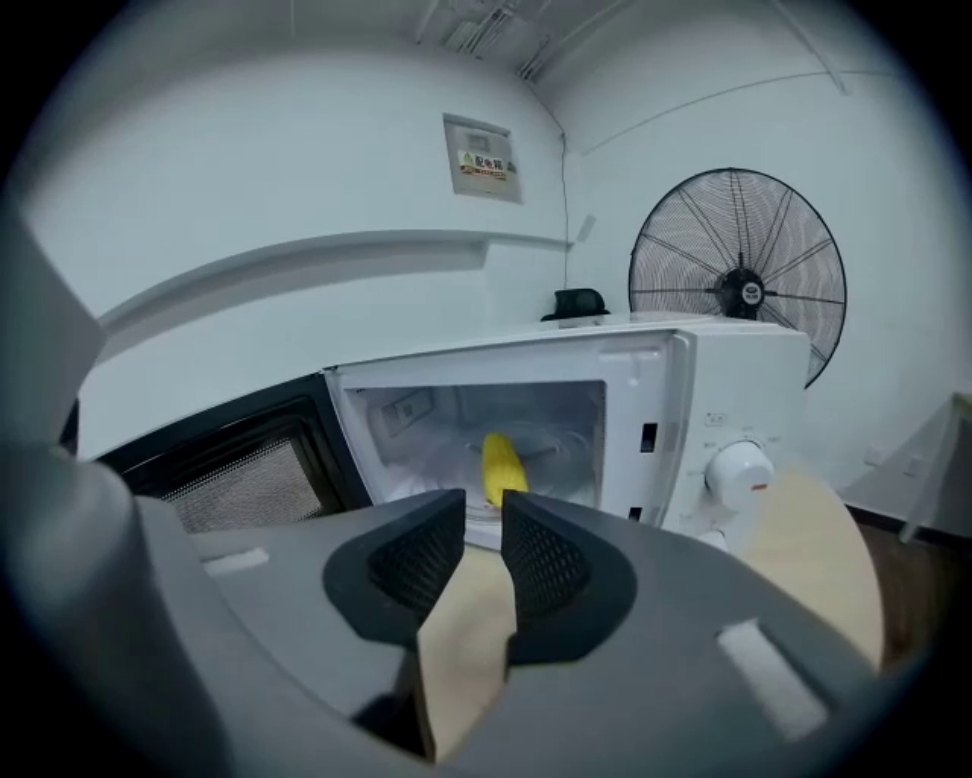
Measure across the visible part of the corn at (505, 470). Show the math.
Real span ≈ 5.1 cm
Edges: (482, 470), (524, 470)
Apparent span = 524 − 482 = 42 px
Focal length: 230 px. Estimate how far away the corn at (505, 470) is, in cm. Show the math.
Distance from the camera = focal length × real span ÷ apparent span = 230 × 5.1 ÷ 42 = 27.9 cm
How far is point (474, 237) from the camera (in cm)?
107.5
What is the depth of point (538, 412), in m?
0.455
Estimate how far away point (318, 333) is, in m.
0.858
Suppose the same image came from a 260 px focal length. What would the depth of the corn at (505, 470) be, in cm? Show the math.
Distance from the camera = focal length × real span ÷ apparent span = 260 × 5.1 ÷ 42 = 31.6 cm
